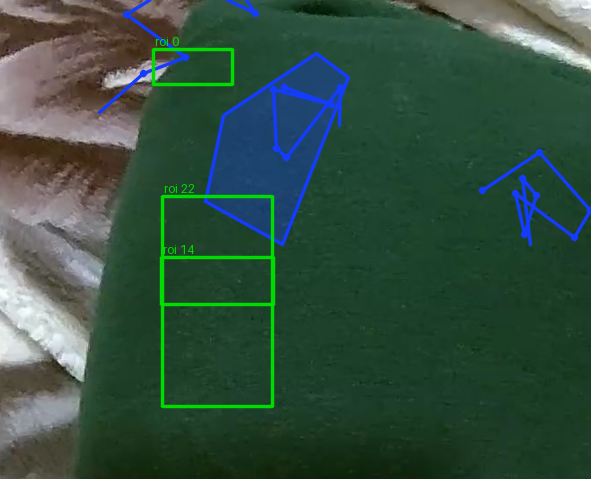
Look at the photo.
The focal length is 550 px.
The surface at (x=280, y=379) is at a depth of 0.117 m.
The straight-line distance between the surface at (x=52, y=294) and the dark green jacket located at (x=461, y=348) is 0.129 m.
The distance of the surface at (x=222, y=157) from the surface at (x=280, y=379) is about 0.063 m.
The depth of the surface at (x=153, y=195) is 0.145 m.
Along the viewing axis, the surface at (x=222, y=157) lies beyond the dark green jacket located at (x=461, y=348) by 0.020 m.
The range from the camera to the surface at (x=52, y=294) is 0.170 m.
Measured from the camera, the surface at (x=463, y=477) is 0.111 m away.
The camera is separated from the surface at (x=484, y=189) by 0.147 m.
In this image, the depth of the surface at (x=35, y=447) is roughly 0.159 m.
